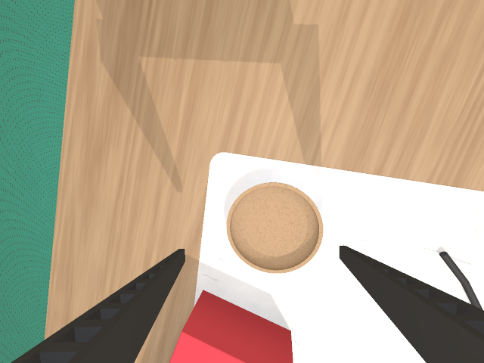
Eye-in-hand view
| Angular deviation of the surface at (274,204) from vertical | 90° |
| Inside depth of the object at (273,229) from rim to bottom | 0.9 centimeters |
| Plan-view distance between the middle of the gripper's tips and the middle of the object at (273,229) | 1.0 centimeters |
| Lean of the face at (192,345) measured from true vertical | 90° |
